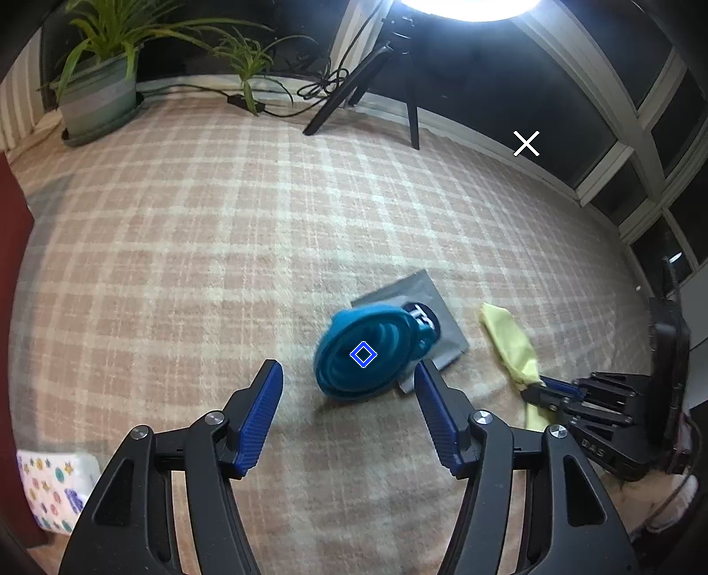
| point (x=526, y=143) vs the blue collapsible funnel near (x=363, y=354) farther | Point (x=526, y=143). |
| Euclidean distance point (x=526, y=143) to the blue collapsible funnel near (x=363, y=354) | 0.725 metres. |
